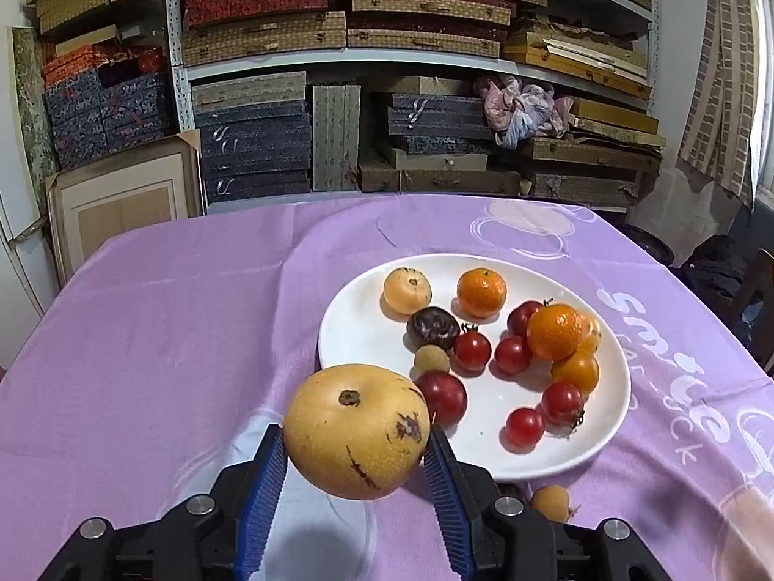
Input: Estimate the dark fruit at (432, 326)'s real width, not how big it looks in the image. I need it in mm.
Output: 39 mm
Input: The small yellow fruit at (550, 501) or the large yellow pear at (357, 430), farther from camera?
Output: the small yellow fruit
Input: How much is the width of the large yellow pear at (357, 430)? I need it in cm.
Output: 4.4 cm
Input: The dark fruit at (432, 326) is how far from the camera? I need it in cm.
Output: 30.3 cm
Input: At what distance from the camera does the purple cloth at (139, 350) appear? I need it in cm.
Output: 33.3 cm
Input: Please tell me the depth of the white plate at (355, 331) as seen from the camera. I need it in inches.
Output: 12.5 in
